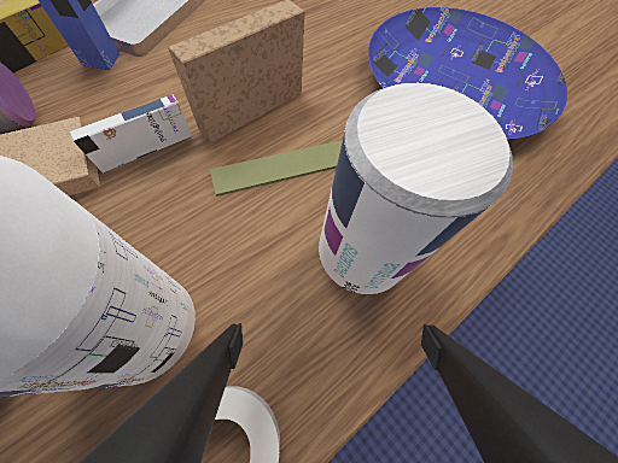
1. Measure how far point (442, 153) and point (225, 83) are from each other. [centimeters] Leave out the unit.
18
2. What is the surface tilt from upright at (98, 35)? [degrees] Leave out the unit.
0
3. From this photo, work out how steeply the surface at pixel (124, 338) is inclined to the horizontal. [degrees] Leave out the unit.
90
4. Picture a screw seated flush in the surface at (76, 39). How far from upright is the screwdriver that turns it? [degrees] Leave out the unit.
90
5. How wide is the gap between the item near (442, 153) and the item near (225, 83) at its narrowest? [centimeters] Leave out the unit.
13
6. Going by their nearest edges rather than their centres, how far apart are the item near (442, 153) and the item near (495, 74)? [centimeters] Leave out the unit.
10
